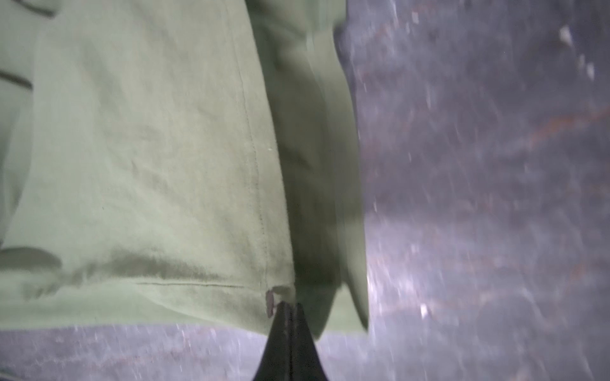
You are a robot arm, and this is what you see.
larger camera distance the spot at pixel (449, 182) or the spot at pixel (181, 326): spot at pixel (181, 326)
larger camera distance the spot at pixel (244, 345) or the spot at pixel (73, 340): spot at pixel (73, 340)
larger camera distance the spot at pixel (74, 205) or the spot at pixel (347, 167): spot at pixel (74, 205)
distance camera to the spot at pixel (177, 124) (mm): 151
